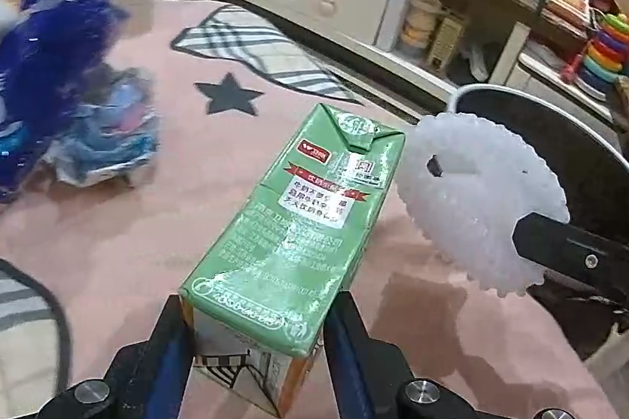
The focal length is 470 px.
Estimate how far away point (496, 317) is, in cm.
20.4
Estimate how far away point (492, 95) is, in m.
0.34
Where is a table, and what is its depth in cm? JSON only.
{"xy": [128, 266], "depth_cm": 19.0}
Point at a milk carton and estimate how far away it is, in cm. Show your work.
Pixel: (301, 221)
Opposite edges: (229, 223), (351, 280)
Span in pixels = sqrt((351 - 229)^2 + (280 - 223)^2) = 135 px
Actual span ≈ 3.3 cm
Distance = focal length * actual span / span in pixels = 470 * 3.3 / 135 = 11.5 cm
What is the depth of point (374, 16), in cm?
127.6
